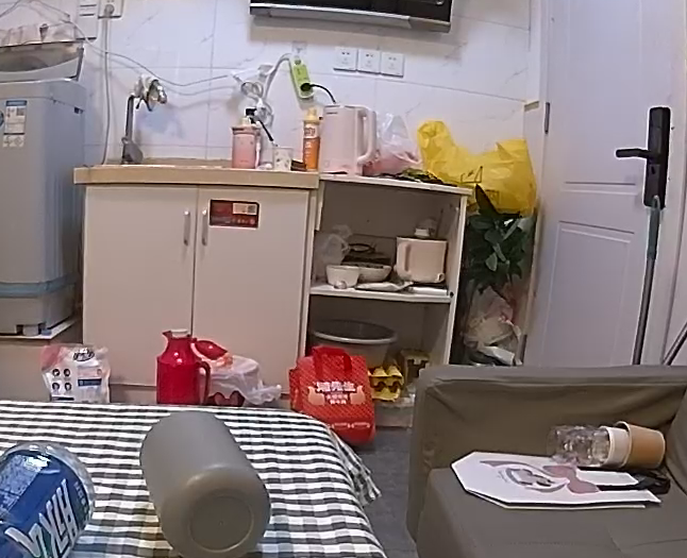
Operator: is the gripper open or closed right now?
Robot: Can't tell, no gripper fingers are clearly visible in this view.
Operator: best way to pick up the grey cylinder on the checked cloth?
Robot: Grip it around its curved sides and keep it from rolling as you lift.
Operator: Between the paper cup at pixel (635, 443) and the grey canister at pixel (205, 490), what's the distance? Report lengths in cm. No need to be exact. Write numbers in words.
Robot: ninety-nine centimetres
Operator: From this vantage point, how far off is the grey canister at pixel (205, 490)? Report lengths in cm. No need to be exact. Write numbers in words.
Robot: thirty-seven centimetres
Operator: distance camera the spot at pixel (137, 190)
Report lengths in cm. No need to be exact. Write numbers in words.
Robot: one hundred ninety-seven centimetres
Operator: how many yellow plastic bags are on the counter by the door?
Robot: Just one
